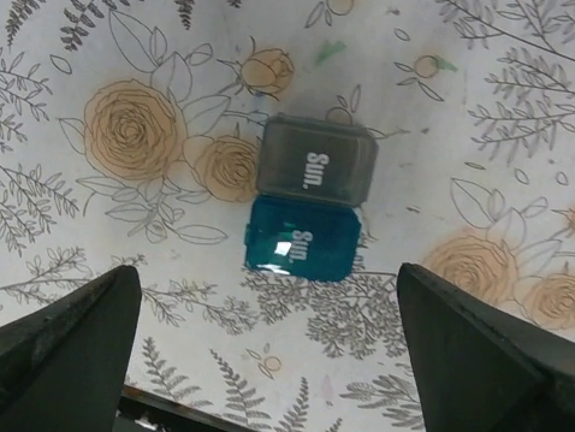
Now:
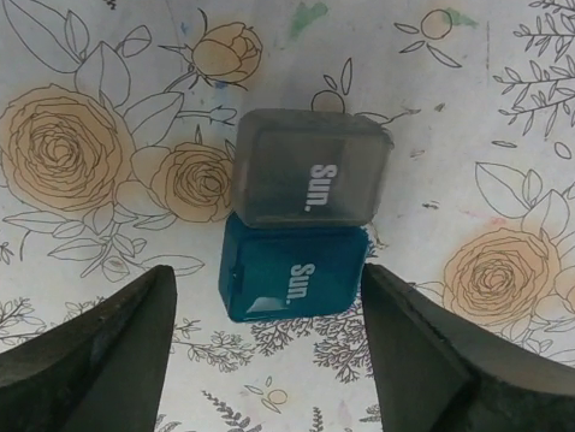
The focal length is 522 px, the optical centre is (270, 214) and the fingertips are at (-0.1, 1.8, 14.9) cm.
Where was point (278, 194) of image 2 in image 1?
[284, 173]
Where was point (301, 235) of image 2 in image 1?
[302, 208]
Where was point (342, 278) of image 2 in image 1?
[337, 252]
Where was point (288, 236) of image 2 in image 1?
[292, 206]
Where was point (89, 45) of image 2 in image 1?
[166, 53]
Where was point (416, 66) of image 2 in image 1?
[409, 96]
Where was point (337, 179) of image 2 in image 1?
[328, 167]
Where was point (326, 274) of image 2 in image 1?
[323, 246]
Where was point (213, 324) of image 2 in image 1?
[227, 289]
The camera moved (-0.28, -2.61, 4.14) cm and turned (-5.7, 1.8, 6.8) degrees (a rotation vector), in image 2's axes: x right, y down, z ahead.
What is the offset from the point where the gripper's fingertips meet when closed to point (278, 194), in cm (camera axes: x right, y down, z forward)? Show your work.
Same point in image 1: (284, 173)
Lens distortion: small
With the camera's turn undone = (284, 173) rotated by (5.7, -1.8, -6.8) degrees = (260, 120)
Shift in y = 120 − 194 = -74 px
Pixels from centre = 120 − 214 = -94 px
Depth = (focal length × move down − pixels from centre × move ahead) ÷ shift = (522 × (-2.61) − (-94) × 4.14) ÷ (-74) = (-1362.42 − (-389.16)) ÷ (-74) = -973.26 ÷ (-74) = 13.2 cm
Right of the camera = (x − centre x) × depth ÷ focal length = (278 − 270) × 13.2 ÷ 522 = 0.2 cm
Down from the camera = (y − centre y) × depth ÷ focal length = (194 − 214) × 13.2 ÷ 522 = -0.5 cm
Offset = (right, down, depth) − fingertips = (0.2, -0.5, 13.2) − (-0.1, 1.8, 14.9) = (0.3, -2.3, -1.7) cm
Between the fingers? no
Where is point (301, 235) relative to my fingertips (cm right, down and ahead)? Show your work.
Same point in image 1: (302, 208)
Lens distortion: small
With the camera's turn undone = (302, 208) rotated by (5.7, -1.8, -6.8) degrees = (282, 153)
Shift in y = 153 − 235 = -82 px
Pixels from centre = 153 − 214 = -61 px
Depth = (focal length × move down − pixels from centre × move ahead) ÷ shift = (522 × (-2.61) − (-61) × 4.14) ÷ (-82) = (-1362.42 − (-252.54)) ÷ (-82) = -1109.88 ÷ (-82) = 13.5 cm
Right of the camera = (x − centre x) × depth ÷ focal length = (301 − 270) × 13.5 ÷ 522 = 0.8 cm
Down from the camera = (y − centre y) × depth ÷ focal length = (235 − 214) × 13.5 ÷ 522 = 0.5 cm
Offset = (right, down, depth) − fingertips = (0.8, 0.5, 13.5) − (-0.1, 1.8, 14.9) = (0.9, -1.3, -1.4) cm
Between the fingers? no
